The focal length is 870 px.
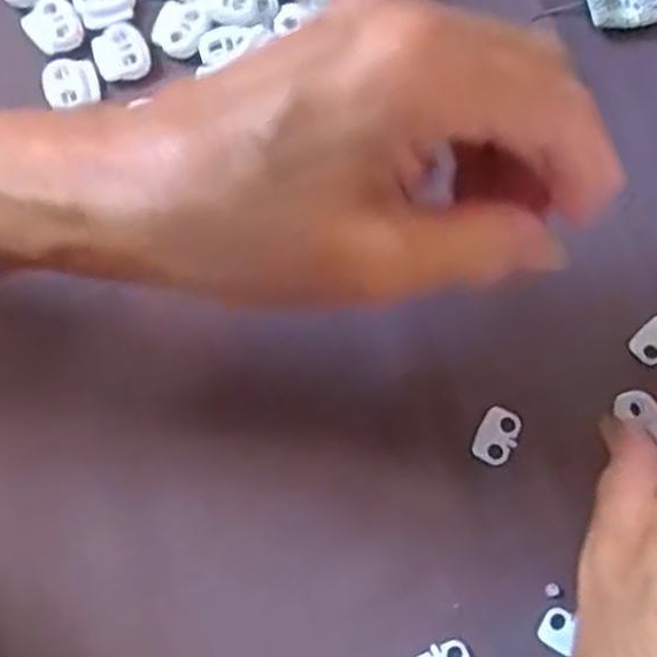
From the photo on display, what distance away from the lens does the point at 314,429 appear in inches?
11.34

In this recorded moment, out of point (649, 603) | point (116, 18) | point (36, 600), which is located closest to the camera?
point (649, 603)

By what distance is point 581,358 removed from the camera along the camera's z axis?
29.8 cm

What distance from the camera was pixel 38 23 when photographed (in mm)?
324

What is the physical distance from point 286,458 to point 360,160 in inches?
5.04

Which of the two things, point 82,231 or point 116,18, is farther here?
point 116,18

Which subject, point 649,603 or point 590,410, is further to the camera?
point 590,410

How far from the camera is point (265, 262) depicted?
0.197 meters

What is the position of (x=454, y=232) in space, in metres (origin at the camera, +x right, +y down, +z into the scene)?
(0.030, -0.023, 0.203)

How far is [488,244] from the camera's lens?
0.208m

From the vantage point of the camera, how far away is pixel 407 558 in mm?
283

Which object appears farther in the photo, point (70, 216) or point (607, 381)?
point (607, 381)

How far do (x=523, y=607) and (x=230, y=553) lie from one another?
0.313ft

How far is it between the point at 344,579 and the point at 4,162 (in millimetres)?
163

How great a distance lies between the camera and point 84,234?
0.640 feet

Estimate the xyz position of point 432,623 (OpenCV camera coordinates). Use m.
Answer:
(0.033, 0.094, 0.277)

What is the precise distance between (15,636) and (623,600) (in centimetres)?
18.2

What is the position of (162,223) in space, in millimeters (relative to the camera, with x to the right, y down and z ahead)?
(-37, -23, 192)

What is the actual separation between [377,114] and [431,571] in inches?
6.26

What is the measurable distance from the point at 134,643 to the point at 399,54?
19.6 centimetres

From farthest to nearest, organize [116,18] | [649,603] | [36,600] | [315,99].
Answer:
[116,18] → [36,600] → [649,603] → [315,99]

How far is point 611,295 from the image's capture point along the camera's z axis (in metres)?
0.303

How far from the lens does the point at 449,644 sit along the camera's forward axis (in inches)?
10.85
